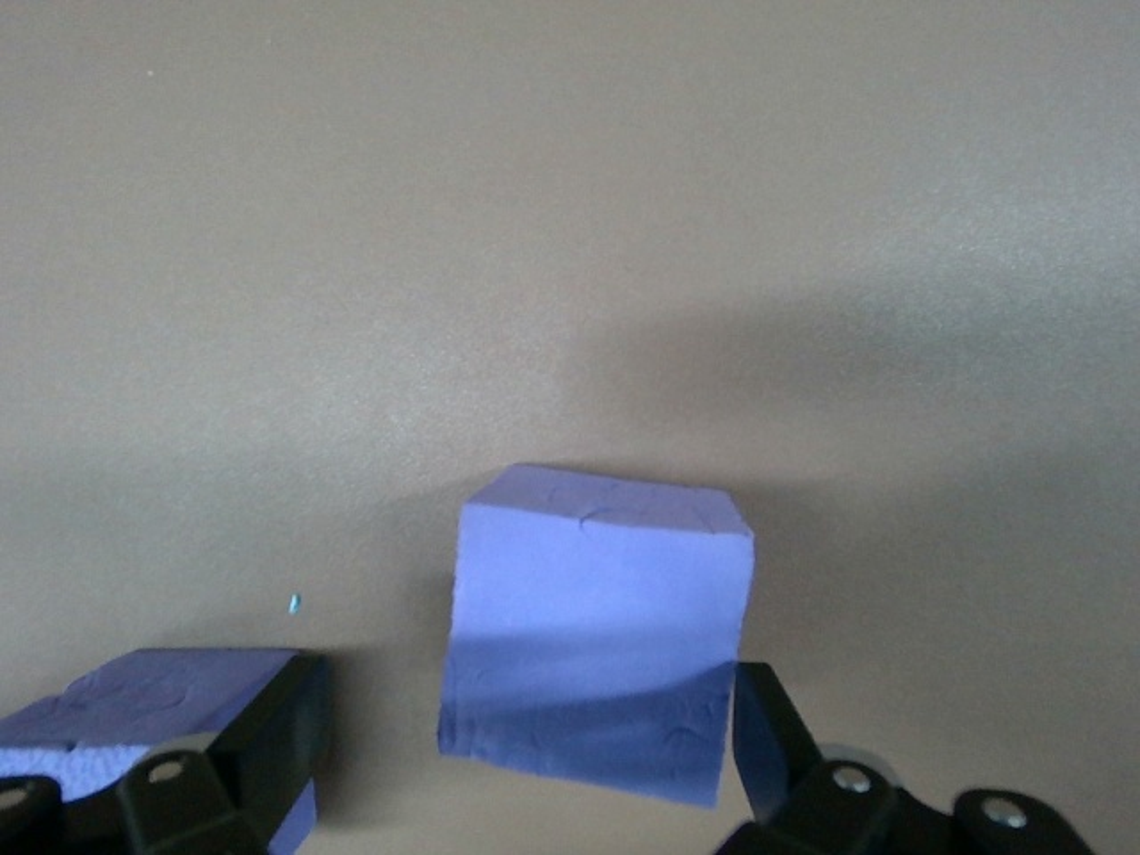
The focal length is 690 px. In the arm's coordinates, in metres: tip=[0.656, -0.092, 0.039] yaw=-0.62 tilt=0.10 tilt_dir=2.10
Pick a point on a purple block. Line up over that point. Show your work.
Purple block: pixel (599, 635)
Going straight down, the gripper lands at: (532, 696)
Gap right in the picture ~ 0.018 m
Gap up in the picture ~ 0.021 m
Picture right, in the arm's axes = (cos(yaw), sin(yaw)) = (cos(-0.62), sin(-0.62)) = (0.814, -0.581)
Picture up, in the arm's axes = (-sin(yaw), cos(yaw)) = (0.581, 0.814)
Move = gap right * picture right + gap up * picture up = 0.018 * (0.814, -0.581) + 0.021 * (0.581, 0.814) = (0.027, 0.007) m
Target = tip + move = (0.656, -0.092) + (0.027, 0.007) = (0.683, -0.085) m
Length of the move = sqrt(0.027**2 + 0.007**2) = 0.028 m
Lined up before moving (within 0.02 m)? 0.028 >= 0.02, so no
